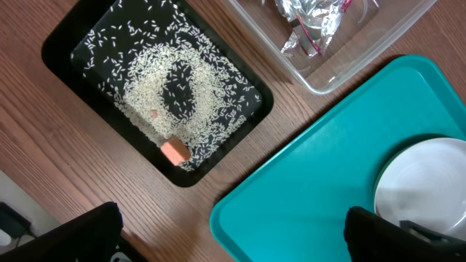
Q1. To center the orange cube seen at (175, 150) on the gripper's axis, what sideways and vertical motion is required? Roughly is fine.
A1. Left by 0.08 m; down by 0.09 m.

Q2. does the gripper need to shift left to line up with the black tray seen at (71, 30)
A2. Yep.

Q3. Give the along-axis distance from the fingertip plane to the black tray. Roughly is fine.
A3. Roughly 0.27 m.

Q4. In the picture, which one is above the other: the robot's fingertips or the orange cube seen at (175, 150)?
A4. The orange cube seen at (175, 150).

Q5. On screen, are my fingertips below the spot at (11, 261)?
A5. Nope.

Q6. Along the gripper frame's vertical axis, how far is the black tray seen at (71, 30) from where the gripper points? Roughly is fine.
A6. Up by 0.06 m.

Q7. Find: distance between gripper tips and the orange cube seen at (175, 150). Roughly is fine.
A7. Roughly 0.24 m.

